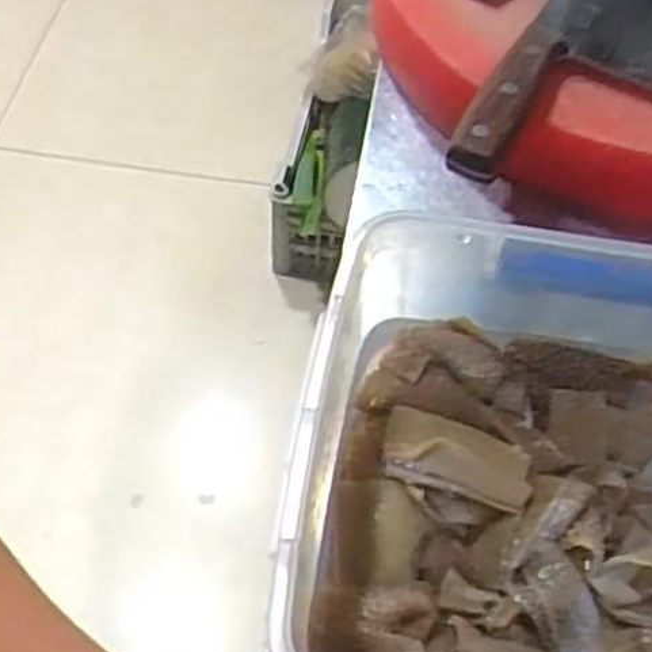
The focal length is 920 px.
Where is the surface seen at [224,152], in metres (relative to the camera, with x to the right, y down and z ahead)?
(-0.180, -0.307, 1.626)

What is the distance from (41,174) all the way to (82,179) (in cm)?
7.5

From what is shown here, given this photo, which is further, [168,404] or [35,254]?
[35,254]

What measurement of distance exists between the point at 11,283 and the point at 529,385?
1.225 meters

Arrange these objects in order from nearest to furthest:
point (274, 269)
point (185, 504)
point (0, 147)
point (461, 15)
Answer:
1. point (461, 15)
2. point (185, 504)
3. point (274, 269)
4. point (0, 147)

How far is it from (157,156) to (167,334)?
377 mm

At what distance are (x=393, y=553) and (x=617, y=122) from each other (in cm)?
27.4

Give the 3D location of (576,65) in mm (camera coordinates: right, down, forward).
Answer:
(145, -151, 524)

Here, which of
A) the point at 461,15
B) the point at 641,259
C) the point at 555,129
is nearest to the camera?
the point at 641,259

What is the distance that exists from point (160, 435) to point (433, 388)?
38.26 inches

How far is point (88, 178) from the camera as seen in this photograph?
5.302 ft

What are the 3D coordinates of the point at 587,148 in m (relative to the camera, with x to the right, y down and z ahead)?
(0.147, -0.100, 0.509)

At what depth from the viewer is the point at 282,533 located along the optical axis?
333 millimetres

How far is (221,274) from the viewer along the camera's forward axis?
4.804 ft

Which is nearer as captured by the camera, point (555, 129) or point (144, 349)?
point (555, 129)

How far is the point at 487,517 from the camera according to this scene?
15.93 inches

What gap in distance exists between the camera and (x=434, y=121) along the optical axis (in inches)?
22.79

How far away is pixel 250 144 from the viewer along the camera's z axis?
1597 mm

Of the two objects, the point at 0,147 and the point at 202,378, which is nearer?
the point at 202,378

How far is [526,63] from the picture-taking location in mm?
503

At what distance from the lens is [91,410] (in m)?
1.370

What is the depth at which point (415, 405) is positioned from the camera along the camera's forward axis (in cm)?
42.5

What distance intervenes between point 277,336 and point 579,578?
104.9cm
